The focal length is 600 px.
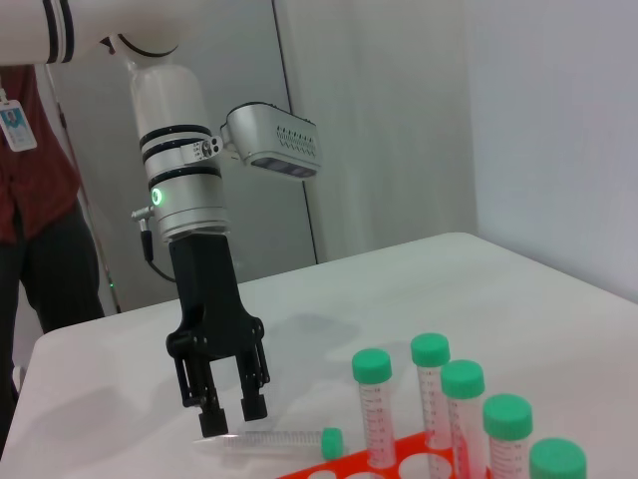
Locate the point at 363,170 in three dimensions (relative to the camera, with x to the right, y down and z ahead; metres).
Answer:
(0.095, -0.180, 1.529)

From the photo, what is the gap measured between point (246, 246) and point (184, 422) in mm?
1594

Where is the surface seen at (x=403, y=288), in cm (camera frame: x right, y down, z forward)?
(9.3, 5.8, 72.6)

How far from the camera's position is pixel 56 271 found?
1288 mm

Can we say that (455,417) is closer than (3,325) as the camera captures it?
Yes

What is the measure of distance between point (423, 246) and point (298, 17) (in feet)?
3.645

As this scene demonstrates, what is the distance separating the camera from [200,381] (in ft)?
1.424

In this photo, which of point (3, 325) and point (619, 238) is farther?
point (3, 325)

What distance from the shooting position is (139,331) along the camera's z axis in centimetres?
69.6

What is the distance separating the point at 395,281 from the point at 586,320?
22.7 centimetres

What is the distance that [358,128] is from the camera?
58.94 inches

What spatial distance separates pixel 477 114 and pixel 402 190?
0.515 meters

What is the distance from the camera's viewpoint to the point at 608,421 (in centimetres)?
45.3

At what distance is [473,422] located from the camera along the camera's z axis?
11.68 inches

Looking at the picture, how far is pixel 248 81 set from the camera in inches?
76.73

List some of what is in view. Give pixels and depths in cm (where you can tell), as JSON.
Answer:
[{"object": "person", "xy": [30, 201]}, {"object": "tube", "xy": [273, 440], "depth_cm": 47.3}]

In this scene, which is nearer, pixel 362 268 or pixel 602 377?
pixel 602 377

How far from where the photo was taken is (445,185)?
45.44 inches
